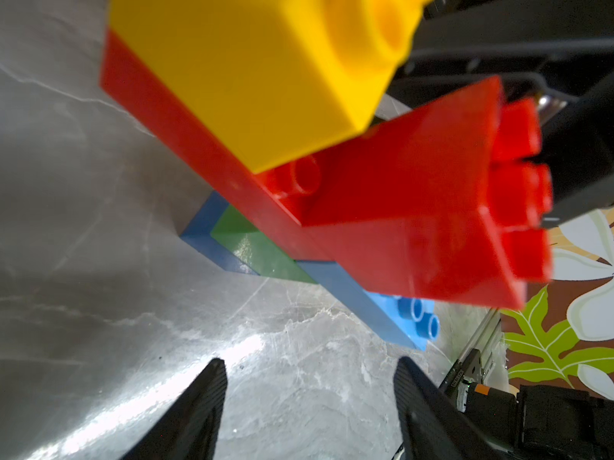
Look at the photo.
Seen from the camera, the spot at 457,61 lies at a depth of 2.5 inches.
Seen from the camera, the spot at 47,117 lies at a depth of 4.1 inches.
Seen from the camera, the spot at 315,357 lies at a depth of 7.7 inches.
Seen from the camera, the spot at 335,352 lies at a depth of 8.3 inches.
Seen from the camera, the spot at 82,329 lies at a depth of 4.2 inches.
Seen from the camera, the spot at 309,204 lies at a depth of 2.6 inches.
